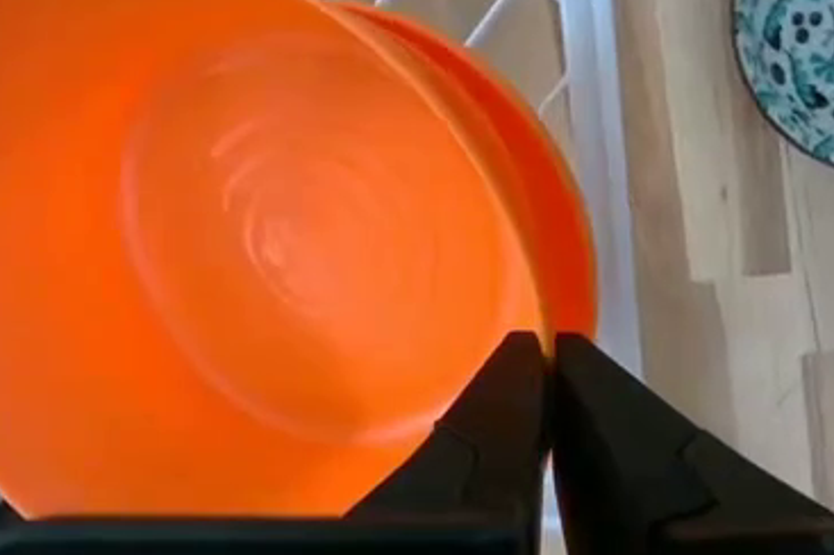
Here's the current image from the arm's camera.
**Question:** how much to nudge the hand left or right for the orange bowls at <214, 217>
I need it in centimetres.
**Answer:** Left by 6.8 cm

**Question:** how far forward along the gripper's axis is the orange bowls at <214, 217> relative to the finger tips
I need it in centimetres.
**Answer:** 5.1 cm

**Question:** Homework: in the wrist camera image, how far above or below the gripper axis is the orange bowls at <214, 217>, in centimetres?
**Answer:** Up by 0.8 cm

